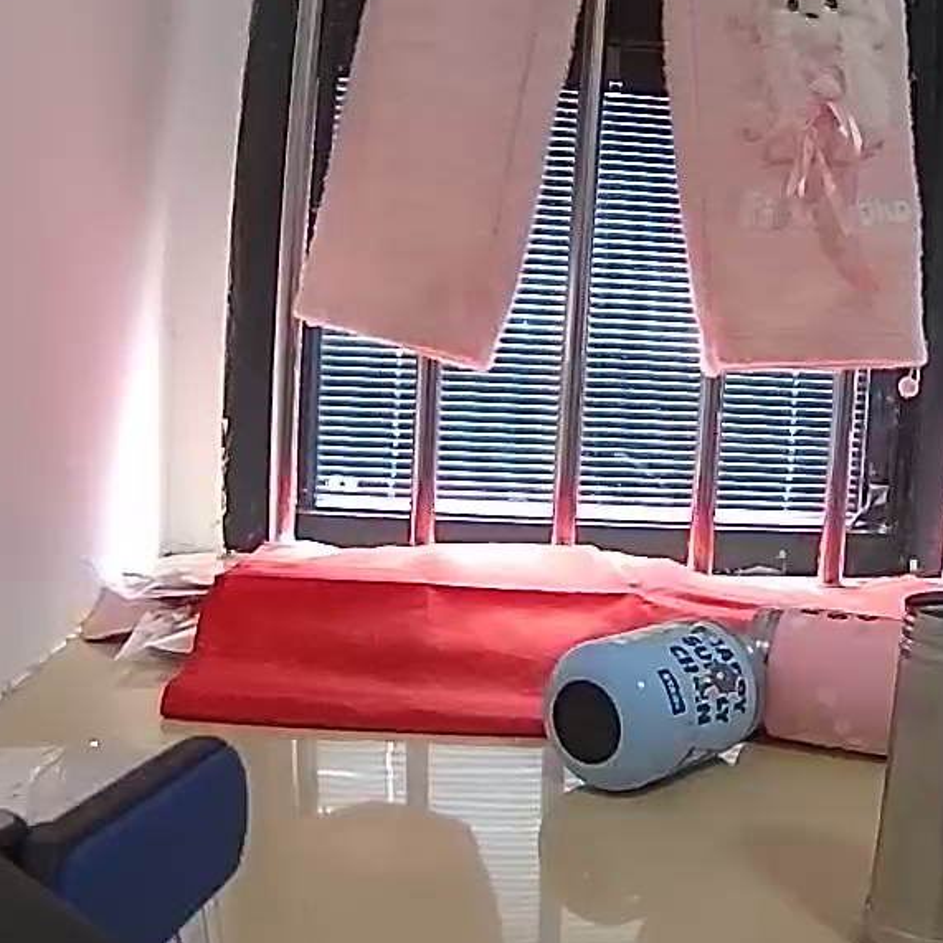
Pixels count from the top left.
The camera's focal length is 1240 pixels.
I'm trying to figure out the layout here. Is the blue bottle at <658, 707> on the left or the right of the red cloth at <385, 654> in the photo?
right
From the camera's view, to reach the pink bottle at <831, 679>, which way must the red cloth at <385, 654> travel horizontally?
right
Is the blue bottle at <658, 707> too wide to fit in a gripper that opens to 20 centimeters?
nope
